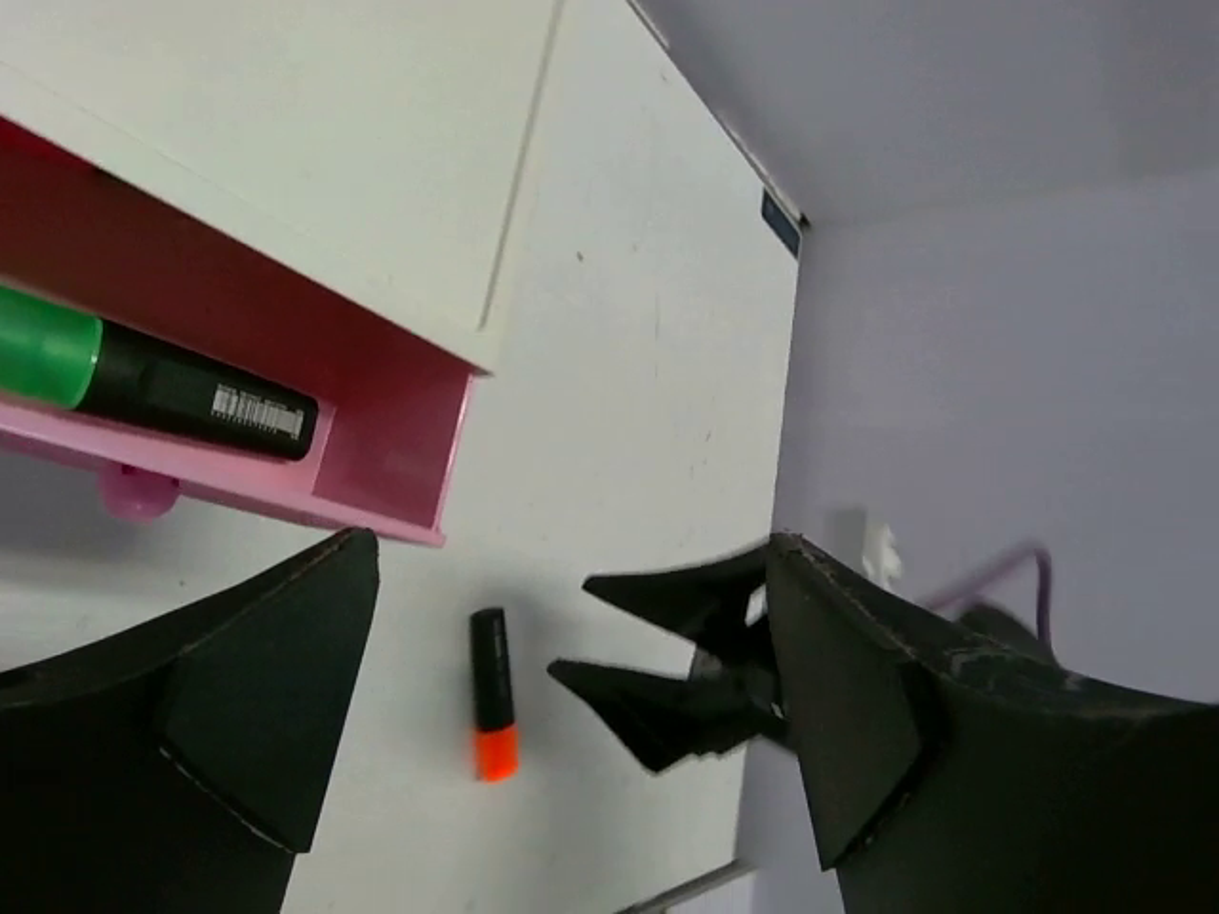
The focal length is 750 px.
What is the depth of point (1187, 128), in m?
0.658
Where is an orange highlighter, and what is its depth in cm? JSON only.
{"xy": [492, 692], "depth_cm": 45.9}
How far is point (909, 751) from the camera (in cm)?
8.1
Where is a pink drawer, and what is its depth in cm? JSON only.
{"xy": [391, 448], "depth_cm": 25.9}
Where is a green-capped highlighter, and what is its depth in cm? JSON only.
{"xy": [162, 381], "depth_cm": 22.0}
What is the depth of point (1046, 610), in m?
0.695
